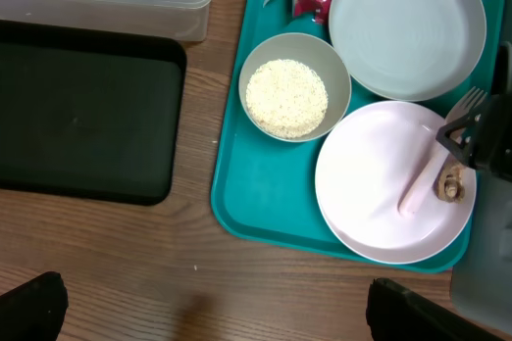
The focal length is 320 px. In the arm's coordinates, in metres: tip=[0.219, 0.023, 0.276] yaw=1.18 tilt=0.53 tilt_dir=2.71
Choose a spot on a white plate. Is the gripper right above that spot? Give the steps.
White plate: at (377, 152)
Where the gripper would land: (211, 222)
Error right in the picture ≈ 0.198 m
Error up in the picture ≈ 0.085 m
Picture right, in the arm's axes = (cos(yaw), sin(yaw)) = (cos(1.18), sin(1.18)) = (0.381, 0.925)
Picture up, in the arm's axes = (-sin(yaw), cos(yaw)) = (-0.925, 0.381)
Move = error right × picture right + error up × picture up = 0.198 × (0.381, 0.925) + 0.085 × (-0.925, 0.381) = (-0.003, 0.216) m
New position = tip + move = (0.219, 0.023) + (-0.003, 0.216) = (0.216, 0.239) m
Length of the move = √((-0.003)² + 0.216²) = 0.216 m
Lined up (within 0.02 m)? 0.216 ≥ 0.02, so no
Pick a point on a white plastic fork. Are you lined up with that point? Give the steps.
White plastic fork: at (411, 201)
Where the gripper would land: (211, 222)
Error right in the picture ≈ 0.237 m
Error up in the picture ≈ 0.026 m
Picture right, in the arm's axes = (cos(yaw), sin(yaw)) = (cos(1.18), sin(1.18)) = (0.381, 0.925)
Picture up, in the arm's axes = (-sin(yaw), cos(yaw)) = (-0.925, 0.381)
Move = error right × picture right + error up × picture up = 0.237 × (0.381, 0.925) + 0.026 × (-0.925, 0.381) = (0.066, 0.229) m
New position = tip + move = (0.219, 0.023) + (0.066, 0.229) = (0.285, 0.252) m
Length of the move = √(0.066² + 0.229²) = 0.238 m
Lined up (within 0.02 m)? 0.238 ≥ 0.02, so no
